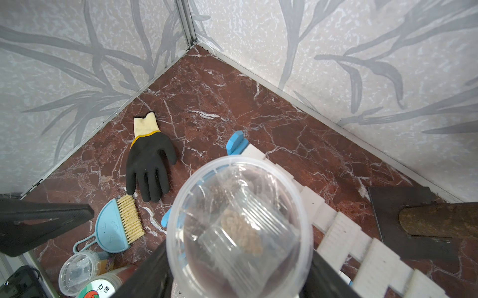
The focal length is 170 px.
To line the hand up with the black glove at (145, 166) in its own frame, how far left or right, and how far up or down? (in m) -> Shift 0.228m left and 0.137m down.
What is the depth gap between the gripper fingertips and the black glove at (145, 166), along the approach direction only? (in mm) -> 301mm ahead.
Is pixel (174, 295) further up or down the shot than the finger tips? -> Pixel (174, 295) is further down in the shot.
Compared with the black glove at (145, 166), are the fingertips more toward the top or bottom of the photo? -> The fingertips are closer to the bottom edge than the black glove at (145, 166).
